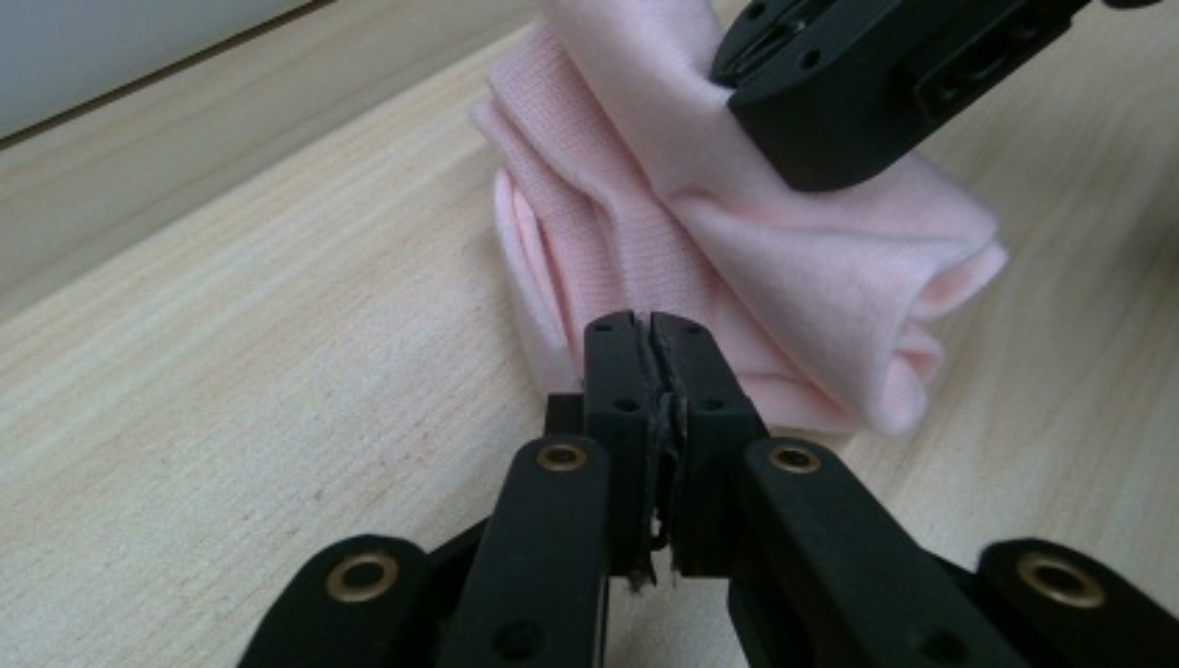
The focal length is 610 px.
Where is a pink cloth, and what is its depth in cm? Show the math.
Pixel: (652, 221)
Endpoints: (497, 177), (1001, 251)
Span in the image = √((1001 − 497)² + (251 − 177)²) = 509 px
Physical span ≈ 7.7 cm
Depth = focal length × physical span ÷ span in the image = 610 × 7.7 ÷ 509 = 9.2 cm
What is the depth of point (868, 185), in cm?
9.0
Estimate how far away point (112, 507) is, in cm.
9.7
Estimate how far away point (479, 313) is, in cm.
12.4
